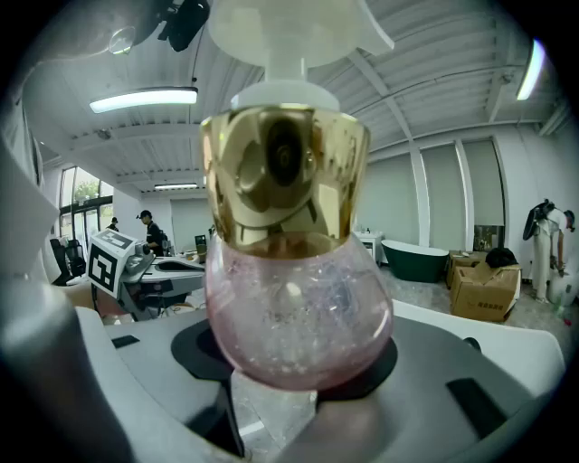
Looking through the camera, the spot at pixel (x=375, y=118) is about 161.7 cm away.
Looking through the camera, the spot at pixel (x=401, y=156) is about 221.0 cm away.
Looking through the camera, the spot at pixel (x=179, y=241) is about 412.3 cm away.
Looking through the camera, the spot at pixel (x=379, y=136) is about 213.8 cm away.
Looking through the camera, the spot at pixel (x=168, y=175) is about 255.2 cm away.
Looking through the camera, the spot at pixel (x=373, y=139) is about 230.9 cm away.
